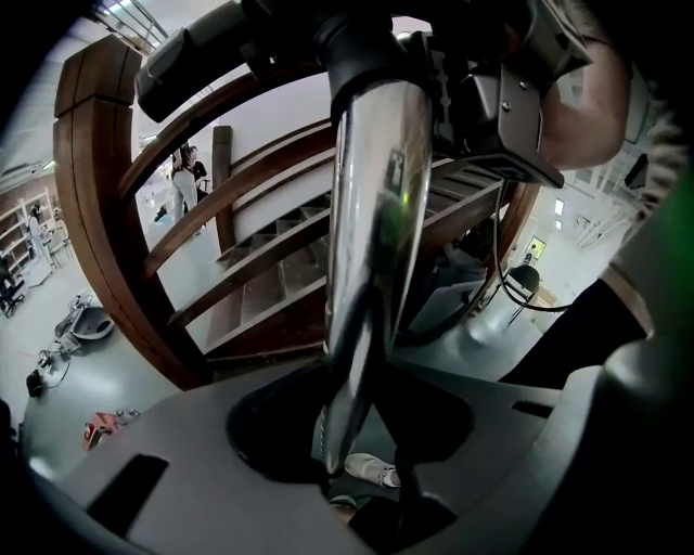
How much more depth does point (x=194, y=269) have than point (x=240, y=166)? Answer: Roughly 8.6 inches
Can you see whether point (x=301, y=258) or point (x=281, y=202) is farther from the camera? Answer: Point (x=281, y=202)
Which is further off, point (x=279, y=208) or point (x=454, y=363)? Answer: Point (x=279, y=208)
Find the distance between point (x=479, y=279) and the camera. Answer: Roughly 34.8 inches
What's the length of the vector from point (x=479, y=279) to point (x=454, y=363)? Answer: Roughly 29.6 inches
